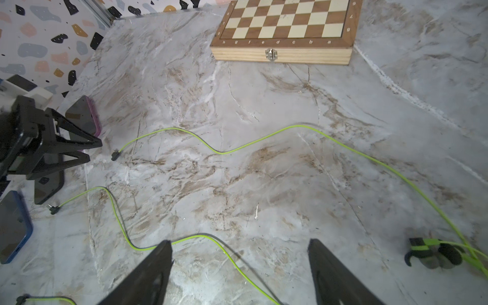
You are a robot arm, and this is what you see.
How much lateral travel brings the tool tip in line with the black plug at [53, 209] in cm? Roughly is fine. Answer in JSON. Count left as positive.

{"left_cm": 37}

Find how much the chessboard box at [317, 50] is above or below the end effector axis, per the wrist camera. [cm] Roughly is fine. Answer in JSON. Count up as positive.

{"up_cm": 10}

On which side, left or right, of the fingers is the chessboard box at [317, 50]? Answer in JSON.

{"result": "right"}

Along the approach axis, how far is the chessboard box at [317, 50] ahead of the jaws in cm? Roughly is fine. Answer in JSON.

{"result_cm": 23}

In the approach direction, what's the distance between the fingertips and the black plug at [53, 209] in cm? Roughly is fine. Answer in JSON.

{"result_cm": 19}

